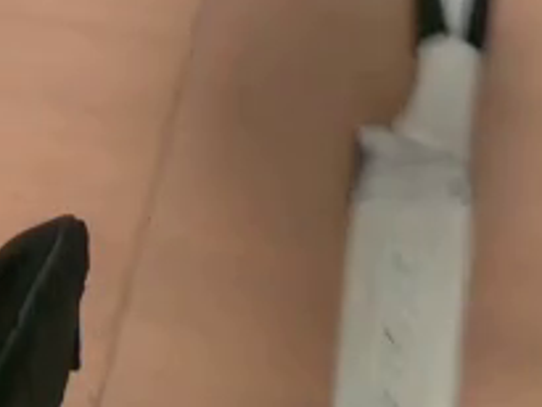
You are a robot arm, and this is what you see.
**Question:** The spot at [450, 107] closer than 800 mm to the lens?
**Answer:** yep

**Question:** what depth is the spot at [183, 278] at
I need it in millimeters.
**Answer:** 317 mm

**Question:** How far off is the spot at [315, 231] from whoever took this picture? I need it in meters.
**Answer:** 0.319 m

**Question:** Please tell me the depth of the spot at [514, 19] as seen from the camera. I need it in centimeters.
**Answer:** 34.4 cm

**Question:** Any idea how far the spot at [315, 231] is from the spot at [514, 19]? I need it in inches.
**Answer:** 4.7 in

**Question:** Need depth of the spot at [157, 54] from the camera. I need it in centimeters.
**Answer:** 35.1 cm

